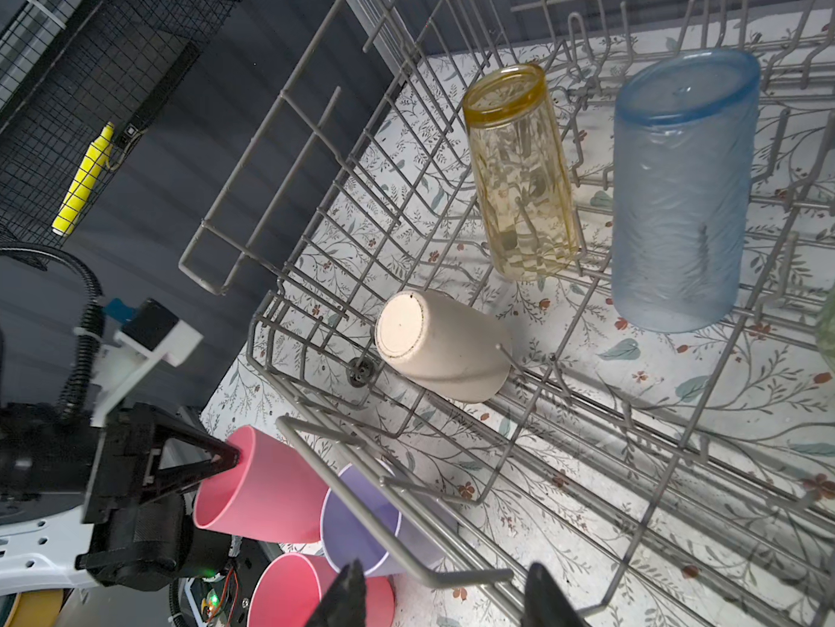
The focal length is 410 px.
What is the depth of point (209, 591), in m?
0.48
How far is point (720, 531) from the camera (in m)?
0.27
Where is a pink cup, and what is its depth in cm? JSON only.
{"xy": [261, 501], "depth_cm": 32.5}
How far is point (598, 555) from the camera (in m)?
0.30
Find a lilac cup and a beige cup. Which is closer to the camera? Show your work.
Lilac cup: at (346, 538), depth: about 32.2 cm
Beige cup: at (438, 340), depth: about 28.1 cm
Comparison: 28.1 < 32.2
Answer: beige cup
